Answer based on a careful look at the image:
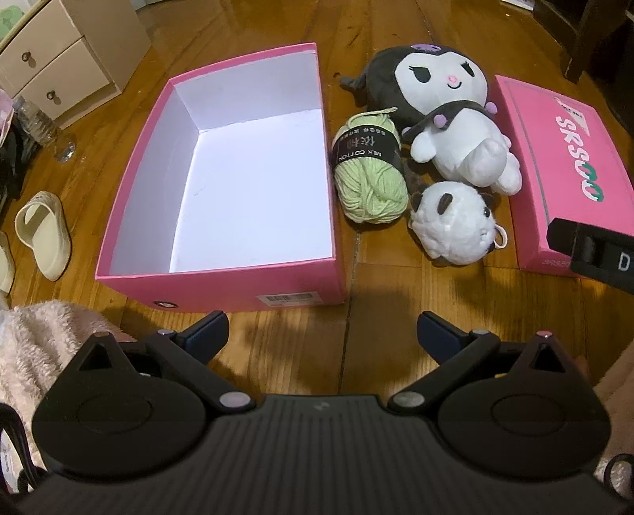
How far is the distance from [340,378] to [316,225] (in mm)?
153

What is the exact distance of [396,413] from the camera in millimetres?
56

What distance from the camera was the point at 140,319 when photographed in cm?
28.8

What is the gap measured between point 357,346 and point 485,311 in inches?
4.98

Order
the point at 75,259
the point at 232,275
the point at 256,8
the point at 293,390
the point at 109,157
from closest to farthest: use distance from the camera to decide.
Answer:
1. the point at 232,275
2. the point at 293,390
3. the point at 75,259
4. the point at 109,157
5. the point at 256,8

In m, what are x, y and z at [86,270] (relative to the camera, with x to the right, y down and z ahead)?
(-0.340, 0.036, 0.329)

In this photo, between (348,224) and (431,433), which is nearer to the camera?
(431,433)

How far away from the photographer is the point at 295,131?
368 mm

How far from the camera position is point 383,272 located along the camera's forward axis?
0.275m

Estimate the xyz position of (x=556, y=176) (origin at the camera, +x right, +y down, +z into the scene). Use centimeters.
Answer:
(25.6, -7.5, 23.7)

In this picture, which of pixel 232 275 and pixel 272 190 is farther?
pixel 272 190

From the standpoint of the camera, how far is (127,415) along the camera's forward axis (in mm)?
46

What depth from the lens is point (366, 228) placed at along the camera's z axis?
0.975ft

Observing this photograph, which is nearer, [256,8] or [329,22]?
[329,22]

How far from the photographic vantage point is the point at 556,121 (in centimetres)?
27.0

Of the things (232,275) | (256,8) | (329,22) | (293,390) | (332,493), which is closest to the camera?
(332,493)

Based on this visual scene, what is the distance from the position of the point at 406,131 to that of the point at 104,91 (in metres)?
0.724

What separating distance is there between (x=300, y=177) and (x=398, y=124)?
0.125 m

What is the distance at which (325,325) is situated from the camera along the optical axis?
26.1 cm

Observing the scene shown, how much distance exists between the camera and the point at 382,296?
266 mm

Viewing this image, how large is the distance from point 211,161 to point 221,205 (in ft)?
0.257

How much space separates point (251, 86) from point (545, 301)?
42.9cm

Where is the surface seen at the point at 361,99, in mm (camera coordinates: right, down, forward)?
(59, -211, 387)
